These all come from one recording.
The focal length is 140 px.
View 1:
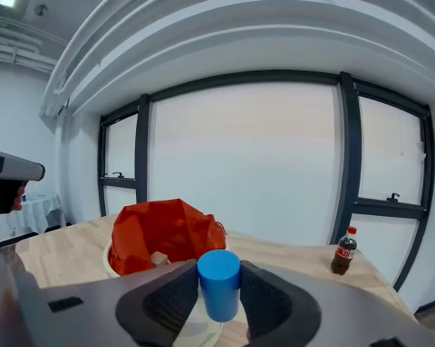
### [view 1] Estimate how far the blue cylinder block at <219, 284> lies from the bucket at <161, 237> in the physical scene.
0.201 m

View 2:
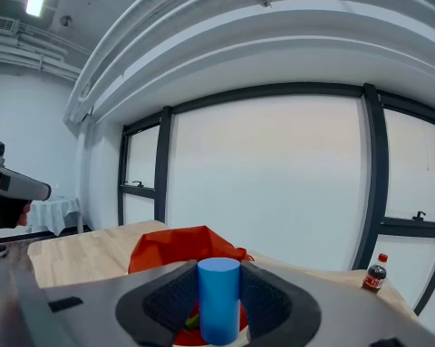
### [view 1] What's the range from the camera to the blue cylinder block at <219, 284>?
0.081 m

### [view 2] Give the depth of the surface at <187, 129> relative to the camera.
1.269 m

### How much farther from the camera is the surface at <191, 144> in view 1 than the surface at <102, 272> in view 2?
0.823 m

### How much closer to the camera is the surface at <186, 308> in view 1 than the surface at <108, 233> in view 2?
0.523 m

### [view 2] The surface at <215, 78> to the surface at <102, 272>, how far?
1.212 m

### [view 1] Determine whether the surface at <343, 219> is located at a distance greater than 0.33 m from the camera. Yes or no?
yes

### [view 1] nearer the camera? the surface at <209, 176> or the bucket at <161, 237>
the bucket at <161, 237>

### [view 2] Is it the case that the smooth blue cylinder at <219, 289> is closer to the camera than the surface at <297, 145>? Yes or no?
yes

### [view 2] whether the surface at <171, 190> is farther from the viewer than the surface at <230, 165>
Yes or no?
yes

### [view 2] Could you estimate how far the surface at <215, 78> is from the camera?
0.895 m

